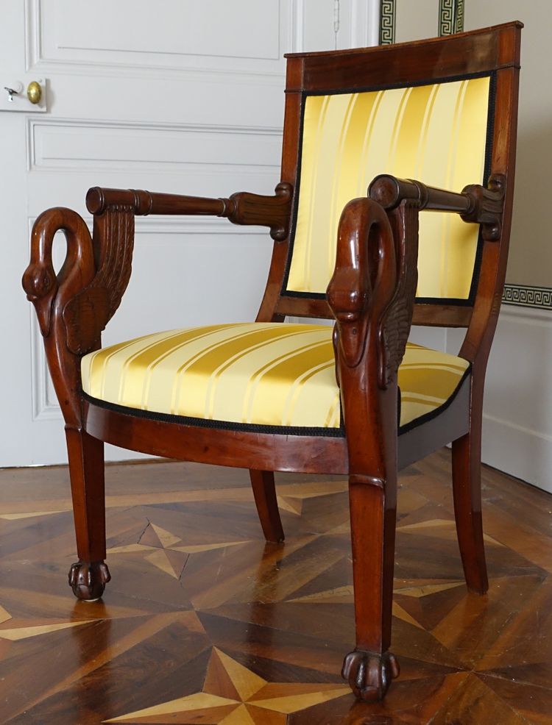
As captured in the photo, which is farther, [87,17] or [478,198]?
[87,17]

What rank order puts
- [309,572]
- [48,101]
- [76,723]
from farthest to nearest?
[48,101] → [309,572] → [76,723]

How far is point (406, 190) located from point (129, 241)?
1.81 feet

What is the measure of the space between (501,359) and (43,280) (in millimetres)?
1506

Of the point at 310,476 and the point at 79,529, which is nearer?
the point at 79,529

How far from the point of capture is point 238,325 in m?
1.48

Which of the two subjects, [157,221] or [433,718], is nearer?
[433,718]

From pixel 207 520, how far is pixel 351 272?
107 cm

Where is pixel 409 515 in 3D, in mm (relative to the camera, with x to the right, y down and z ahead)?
(317, 363, 1979)

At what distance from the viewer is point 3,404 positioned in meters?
2.36

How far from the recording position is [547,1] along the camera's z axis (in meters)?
2.19

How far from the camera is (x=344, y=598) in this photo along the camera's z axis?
5.04 feet

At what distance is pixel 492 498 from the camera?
212 centimetres

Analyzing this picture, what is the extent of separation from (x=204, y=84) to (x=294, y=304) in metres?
0.99

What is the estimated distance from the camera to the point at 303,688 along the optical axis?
48.1 inches

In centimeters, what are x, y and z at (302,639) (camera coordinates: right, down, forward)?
(4, 46, 137)

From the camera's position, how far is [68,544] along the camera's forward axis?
1775 millimetres

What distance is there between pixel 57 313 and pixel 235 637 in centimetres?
61

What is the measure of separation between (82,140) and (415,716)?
1.76 meters

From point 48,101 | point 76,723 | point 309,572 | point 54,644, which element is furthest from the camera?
point 48,101

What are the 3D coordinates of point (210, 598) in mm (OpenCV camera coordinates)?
(-120, 431, 1517)

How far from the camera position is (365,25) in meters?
2.49

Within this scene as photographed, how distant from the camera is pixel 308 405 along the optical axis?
1.10 meters
